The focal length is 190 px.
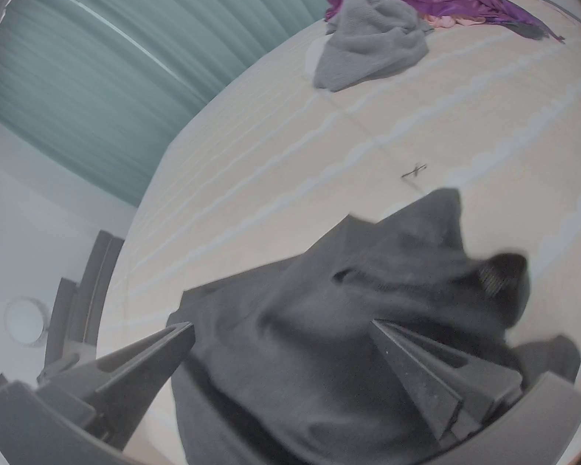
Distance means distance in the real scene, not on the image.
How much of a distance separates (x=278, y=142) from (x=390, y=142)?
158 millimetres

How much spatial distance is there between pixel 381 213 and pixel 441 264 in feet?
0.191

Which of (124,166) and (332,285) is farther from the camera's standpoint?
(124,166)

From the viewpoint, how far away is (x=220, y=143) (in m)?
0.414

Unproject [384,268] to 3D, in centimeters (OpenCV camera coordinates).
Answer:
(5.6, 2.1, 10.7)

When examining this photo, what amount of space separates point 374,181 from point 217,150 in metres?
0.374

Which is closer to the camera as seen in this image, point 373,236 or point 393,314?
point 393,314

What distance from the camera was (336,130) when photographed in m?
0.202

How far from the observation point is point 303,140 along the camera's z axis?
8.99 inches

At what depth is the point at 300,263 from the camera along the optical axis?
0.463 ft

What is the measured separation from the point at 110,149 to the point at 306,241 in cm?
224.1

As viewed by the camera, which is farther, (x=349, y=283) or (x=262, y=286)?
(x=262, y=286)

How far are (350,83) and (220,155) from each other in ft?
0.935

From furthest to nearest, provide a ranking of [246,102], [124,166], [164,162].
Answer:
1. [124,166]
2. [164,162]
3. [246,102]

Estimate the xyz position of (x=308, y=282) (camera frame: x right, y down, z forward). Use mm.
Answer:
(13, 35, 131)

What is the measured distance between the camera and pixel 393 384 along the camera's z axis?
78 millimetres

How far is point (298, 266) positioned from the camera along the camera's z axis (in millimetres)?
141

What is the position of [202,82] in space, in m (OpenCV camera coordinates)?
(-0.626, -1.102, 1.086)

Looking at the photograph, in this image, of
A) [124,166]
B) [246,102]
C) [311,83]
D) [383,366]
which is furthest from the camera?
[124,166]

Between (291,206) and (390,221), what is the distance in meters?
0.099

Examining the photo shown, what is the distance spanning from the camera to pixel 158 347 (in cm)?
5.8

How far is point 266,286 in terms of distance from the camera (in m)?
0.153

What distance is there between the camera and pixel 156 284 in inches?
11.91
